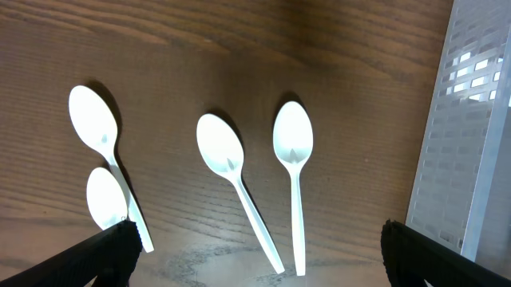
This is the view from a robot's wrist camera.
The lateral correction needed for the white spoon at (105, 195) is to the left.
Depth-wise, along the approach, the white spoon at (105, 195) lies in front of the fingers by 12.3 centimetres.
